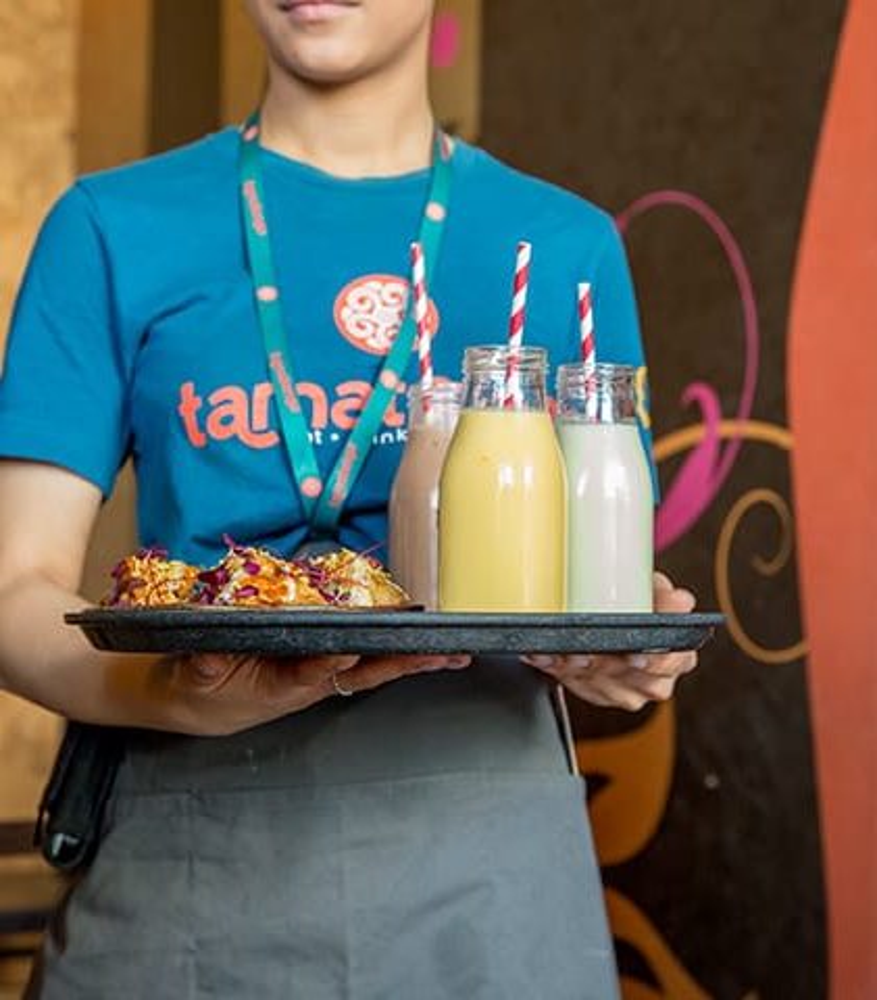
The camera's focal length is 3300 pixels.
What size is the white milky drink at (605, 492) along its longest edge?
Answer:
around 0.14 m
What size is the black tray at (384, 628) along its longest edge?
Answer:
around 0.34 m
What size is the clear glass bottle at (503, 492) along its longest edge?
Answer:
around 0.15 m
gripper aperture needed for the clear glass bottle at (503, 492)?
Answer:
around 0.07 m
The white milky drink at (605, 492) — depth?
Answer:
around 1.90 m
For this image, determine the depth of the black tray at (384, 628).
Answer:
around 1.75 m
